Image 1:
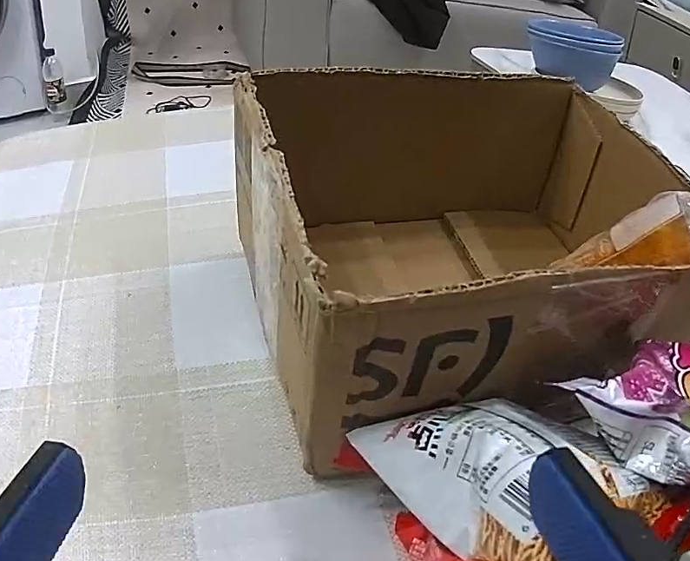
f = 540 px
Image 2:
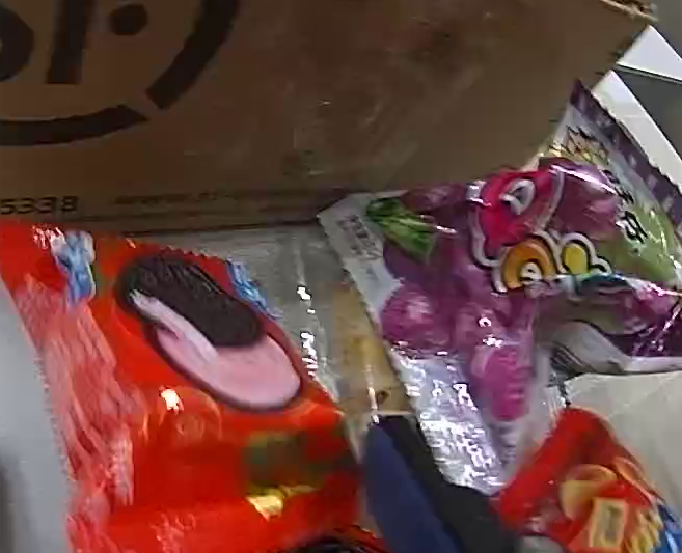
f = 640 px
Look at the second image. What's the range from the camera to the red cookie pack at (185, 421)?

92 mm

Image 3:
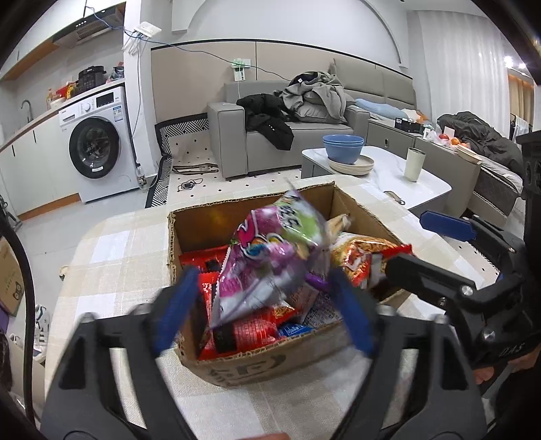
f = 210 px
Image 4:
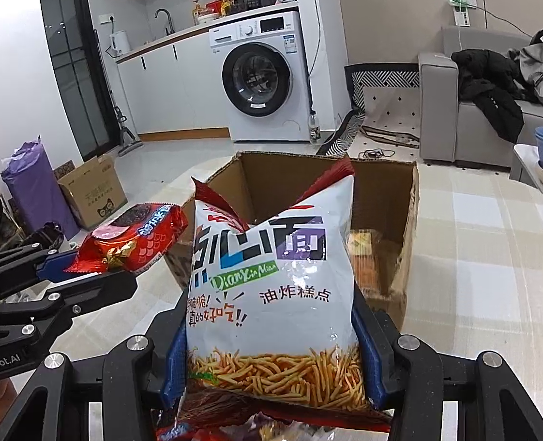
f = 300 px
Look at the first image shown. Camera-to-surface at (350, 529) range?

190 mm

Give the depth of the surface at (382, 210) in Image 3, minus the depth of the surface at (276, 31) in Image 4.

-1055 mm

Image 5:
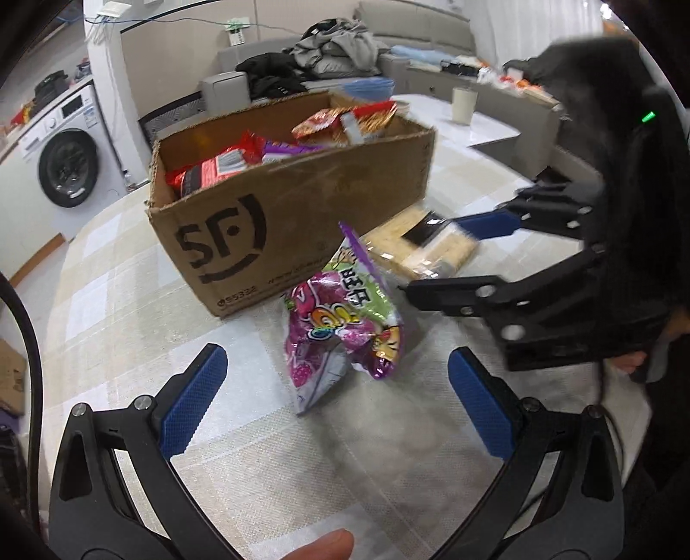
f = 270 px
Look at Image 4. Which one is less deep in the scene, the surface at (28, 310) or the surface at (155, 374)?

The surface at (155, 374)

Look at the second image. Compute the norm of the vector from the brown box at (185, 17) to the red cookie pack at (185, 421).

64 mm

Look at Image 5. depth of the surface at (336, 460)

129 mm

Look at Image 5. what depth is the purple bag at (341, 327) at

137 mm

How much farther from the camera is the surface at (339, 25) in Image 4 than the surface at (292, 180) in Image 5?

1524 mm

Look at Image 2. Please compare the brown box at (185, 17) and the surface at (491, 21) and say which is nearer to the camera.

The brown box at (185, 17)

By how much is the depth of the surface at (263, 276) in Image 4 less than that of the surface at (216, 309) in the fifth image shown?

98 mm

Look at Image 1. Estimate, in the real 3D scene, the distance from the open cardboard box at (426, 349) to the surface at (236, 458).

97 mm

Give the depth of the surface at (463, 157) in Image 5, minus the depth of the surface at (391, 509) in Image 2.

287 mm

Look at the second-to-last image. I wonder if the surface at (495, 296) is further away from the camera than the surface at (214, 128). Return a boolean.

False

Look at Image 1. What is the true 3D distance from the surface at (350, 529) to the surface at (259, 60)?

1475 mm

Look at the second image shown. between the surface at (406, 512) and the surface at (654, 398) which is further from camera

The surface at (654, 398)

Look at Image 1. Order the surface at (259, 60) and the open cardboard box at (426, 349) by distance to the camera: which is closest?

The open cardboard box at (426, 349)

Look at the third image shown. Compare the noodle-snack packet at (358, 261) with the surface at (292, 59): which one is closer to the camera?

The noodle-snack packet at (358, 261)

